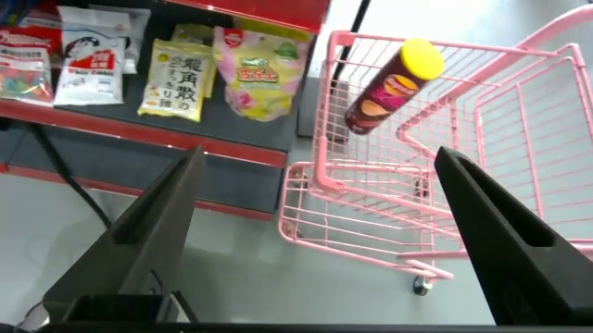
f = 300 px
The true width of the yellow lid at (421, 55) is 6.8 cm.
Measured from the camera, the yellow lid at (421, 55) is 43.4 cm away.
